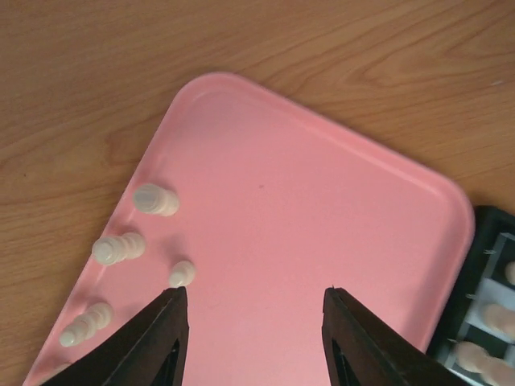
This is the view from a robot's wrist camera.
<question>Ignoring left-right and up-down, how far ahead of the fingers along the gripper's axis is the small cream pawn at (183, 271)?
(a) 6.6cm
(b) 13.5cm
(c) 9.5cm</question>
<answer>(c)</answer>
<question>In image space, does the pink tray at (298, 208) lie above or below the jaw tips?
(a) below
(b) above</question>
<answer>(b)</answer>
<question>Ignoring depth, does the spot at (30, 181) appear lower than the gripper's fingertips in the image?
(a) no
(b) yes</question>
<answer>(a)</answer>
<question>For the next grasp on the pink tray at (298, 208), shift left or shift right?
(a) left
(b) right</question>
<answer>(b)</answer>
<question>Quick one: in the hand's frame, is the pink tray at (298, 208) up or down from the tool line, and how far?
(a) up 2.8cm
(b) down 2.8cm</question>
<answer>(b)</answer>
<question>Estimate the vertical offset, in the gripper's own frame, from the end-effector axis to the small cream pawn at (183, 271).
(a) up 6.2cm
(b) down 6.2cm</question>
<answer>(b)</answer>
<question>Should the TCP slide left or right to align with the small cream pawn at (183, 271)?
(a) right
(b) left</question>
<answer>(b)</answer>
